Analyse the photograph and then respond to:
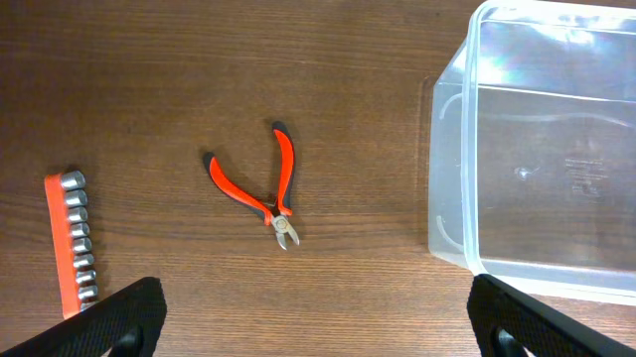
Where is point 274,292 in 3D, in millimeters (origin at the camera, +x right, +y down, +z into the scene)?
(-38, 95, 270)

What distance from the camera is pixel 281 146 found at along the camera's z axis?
11.09 inches

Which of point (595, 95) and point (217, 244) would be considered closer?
point (217, 244)

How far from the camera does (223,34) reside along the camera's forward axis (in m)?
0.310

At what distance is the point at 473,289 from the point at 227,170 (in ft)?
0.769

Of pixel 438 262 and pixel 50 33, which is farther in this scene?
pixel 50 33

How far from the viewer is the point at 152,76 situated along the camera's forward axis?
0.300 meters

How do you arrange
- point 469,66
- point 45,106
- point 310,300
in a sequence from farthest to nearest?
point 45,106
point 310,300
point 469,66

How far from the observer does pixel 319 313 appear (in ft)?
0.880

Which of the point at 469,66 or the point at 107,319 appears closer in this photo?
the point at 107,319

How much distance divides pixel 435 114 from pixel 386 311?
18.1 cm

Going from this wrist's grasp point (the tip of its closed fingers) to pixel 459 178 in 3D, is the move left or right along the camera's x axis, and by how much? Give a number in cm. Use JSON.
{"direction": "right", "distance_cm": 8.7}

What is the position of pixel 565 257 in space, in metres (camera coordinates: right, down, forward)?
(0.217, 0.069, 0.281)

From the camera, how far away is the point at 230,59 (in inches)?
12.02

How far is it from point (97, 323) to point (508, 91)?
0.348m

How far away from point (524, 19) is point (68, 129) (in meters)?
0.381

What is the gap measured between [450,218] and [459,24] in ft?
0.658

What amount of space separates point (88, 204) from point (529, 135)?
402mm

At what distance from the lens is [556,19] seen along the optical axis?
0.218 m

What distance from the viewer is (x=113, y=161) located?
286 mm

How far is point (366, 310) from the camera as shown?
0.885 feet

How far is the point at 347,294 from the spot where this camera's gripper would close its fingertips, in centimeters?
18.9

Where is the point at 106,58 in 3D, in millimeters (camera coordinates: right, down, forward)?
(-202, -115, 303)

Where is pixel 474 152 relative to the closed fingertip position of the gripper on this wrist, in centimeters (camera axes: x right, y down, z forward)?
(9.1, -5.0, 9.2)

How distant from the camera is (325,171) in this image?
289 millimetres

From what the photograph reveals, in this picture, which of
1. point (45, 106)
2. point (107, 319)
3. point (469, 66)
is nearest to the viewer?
point (107, 319)

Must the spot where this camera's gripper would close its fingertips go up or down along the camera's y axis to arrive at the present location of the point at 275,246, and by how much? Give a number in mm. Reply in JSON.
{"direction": "down", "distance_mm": 24}
